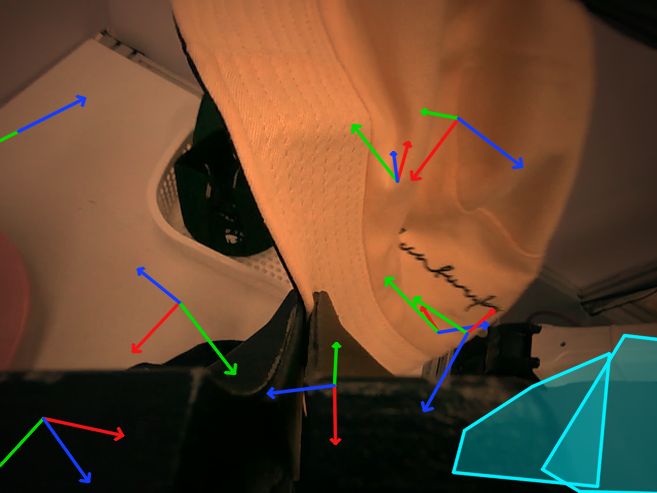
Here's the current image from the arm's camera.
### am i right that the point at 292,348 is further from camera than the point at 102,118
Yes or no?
no

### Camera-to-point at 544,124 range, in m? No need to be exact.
0.16

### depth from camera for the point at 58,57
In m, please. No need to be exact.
0.60

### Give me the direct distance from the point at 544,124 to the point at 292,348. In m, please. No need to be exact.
0.14

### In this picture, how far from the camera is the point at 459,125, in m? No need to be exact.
0.17

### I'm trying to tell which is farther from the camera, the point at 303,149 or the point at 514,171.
point at 514,171

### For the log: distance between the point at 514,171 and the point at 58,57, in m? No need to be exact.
0.70

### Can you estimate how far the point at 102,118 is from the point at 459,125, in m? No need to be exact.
0.59

